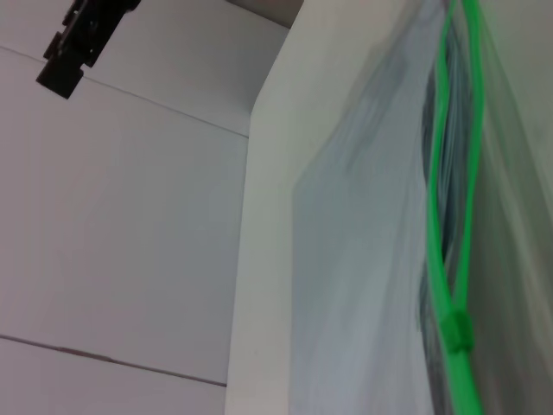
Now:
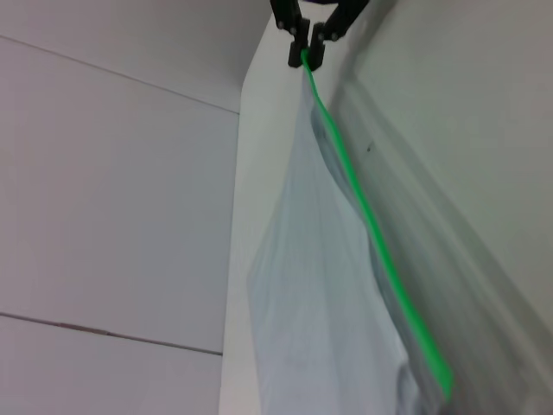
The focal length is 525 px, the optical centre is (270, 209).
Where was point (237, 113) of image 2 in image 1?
[245, 136]
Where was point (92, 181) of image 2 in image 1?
[98, 201]
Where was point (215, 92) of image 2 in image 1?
[224, 114]
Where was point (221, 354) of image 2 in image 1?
[225, 384]
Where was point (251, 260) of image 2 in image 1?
[258, 287]
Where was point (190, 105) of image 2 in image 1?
[198, 127]
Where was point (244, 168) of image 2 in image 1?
[252, 192]
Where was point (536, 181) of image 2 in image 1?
out of view
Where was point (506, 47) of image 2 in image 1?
[549, 80]
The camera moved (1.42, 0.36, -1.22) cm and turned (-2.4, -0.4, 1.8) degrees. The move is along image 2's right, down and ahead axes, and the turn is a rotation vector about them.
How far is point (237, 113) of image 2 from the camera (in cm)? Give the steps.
Same point in image 1: (245, 136)
Lens distortion: small
Corrected for the turn = (245, 136) rotated by (2.4, 0.4, -1.8) degrees = (246, 114)
Disparity in x = 246 − 237 = 9 px, too small to triangulate
Depth by eye ≈ 83.1 cm
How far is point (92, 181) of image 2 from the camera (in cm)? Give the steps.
Same point in image 1: (98, 201)
Lens distortion: small
Corrected for the turn = (98, 201) rotated by (2.4, 0.4, -1.8) degrees = (101, 184)
Disparity in x = 101 − 92 = 9 px, too small to triangulate
Depth by eye ≈ 63.3 cm
